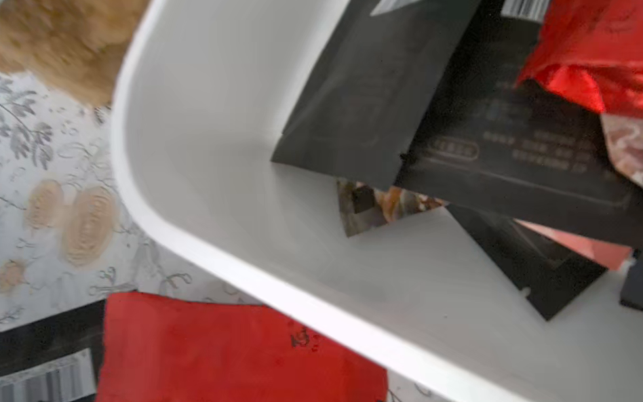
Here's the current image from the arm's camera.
closer one? point x=182, y=77 / point x=572, y=89
1: point x=182, y=77
2: point x=572, y=89
=> 2: point x=572, y=89
Estimate the distance that separates point x=601, y=272 and point x=442, y=288.
1: 5 cm
2: 3 cm
=> 1: 5 cm
Depth reading at point x=375, y=395?
1: 14 cm
2: 8 cm
3: 25 cm
=> 1: 14 cm
How much distance lies between point x=549, y=92 and point x=209, y=382, point to point?
1: 28 cm
2: 13 cm
3: 59 cm
4: 126 cm
=> 2: 13 cm
Depth to point x=601, y=272, please.
1: 22 cm
2: 12 cm
3: 7 cm
=> 2: 12 cm
distance from camera to point x=209, y=382?
1: 2 cm
2: 14 cm
3: 4 cm
4: 8 cm
=> 2: 14 cm
Guess how far point x=442, y=288 is from the lens.
1: 14 cm
2: 6 cm
3: 9 cm
4: 22 cm
=> 1: 14 cm
